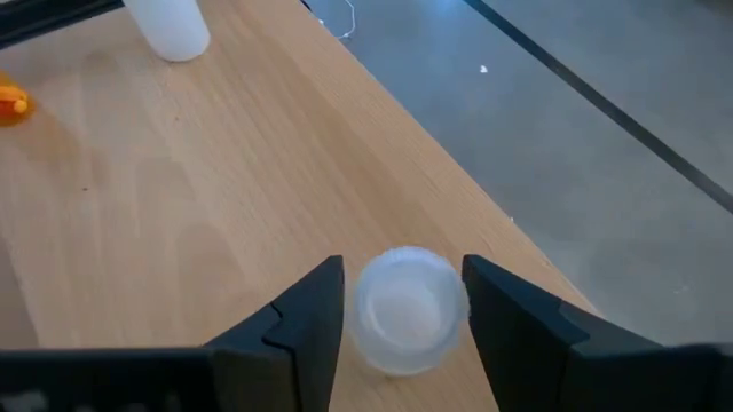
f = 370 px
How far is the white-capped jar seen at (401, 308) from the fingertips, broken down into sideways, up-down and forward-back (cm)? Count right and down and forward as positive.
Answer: -0.3, 0.4, -1.3
